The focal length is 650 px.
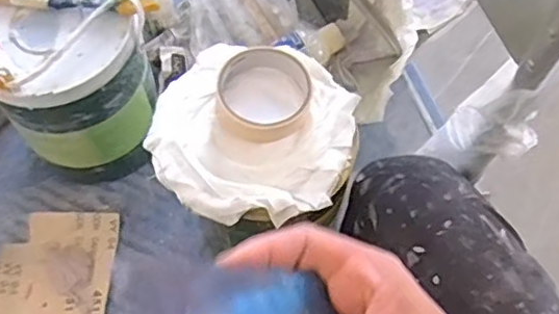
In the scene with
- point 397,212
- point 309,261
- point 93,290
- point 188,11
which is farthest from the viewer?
point 188,11

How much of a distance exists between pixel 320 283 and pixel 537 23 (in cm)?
30.4

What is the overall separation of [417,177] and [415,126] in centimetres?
20.8

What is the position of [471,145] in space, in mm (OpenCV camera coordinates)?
(174, -11, 596)

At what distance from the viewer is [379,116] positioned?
2.584ft

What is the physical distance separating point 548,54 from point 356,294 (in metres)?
0.261

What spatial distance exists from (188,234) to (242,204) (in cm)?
23.3

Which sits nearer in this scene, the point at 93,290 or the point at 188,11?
the point at 93,290

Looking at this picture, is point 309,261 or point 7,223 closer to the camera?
point 309,261

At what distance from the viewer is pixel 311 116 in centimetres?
58.7

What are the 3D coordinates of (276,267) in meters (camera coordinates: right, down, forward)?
(-0.002, 0.053, 0.312)

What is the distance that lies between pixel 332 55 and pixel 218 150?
10.07 inches

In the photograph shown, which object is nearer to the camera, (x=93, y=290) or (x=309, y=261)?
(x=309, y=261)

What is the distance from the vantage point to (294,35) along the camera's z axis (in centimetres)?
76.4

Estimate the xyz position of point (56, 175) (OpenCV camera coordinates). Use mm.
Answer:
(-270, 22, 779)

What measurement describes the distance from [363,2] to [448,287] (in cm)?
35.6

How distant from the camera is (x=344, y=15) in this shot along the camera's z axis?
30.05 inches

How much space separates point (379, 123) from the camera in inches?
31.53

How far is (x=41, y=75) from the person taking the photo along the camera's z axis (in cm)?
58.8

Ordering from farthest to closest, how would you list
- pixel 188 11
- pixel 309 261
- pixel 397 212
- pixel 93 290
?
pixel 188 11 > pixel 93 290 > pixel 397 212 > pixel 309 261

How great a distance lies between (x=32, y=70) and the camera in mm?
589

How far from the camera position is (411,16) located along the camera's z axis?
78.2cm

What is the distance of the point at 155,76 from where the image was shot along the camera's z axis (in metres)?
0.760
